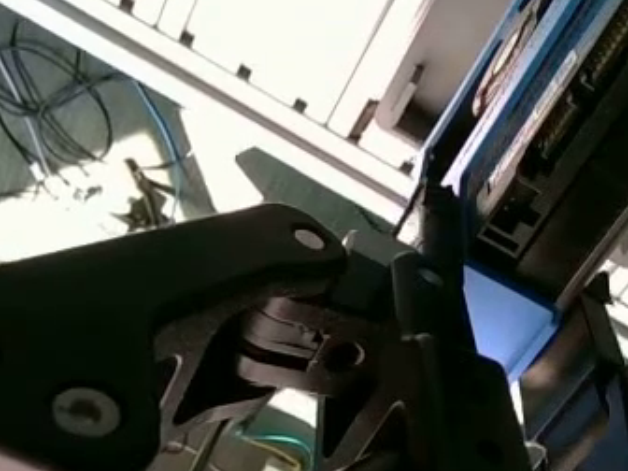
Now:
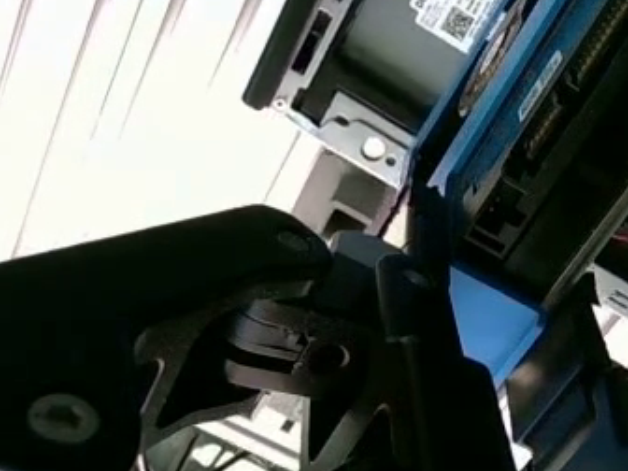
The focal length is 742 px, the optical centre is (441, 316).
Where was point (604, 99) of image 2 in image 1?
moved
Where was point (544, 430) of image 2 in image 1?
moved
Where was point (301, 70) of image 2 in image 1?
out of view
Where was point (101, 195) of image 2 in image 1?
out of view
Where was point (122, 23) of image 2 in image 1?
out of view
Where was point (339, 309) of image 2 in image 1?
on the gripper
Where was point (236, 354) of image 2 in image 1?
on the gripper
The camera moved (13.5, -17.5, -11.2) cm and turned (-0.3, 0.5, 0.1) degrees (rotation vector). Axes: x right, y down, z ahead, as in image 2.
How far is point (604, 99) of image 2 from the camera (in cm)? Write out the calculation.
In image 1: it moved, so can't triangulate
Estimated depth ≈ 13.0 cm
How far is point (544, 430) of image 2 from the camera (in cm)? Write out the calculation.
In image 1: it moved, so can't triangulate
Estimated depth ≈ 13.1 cm
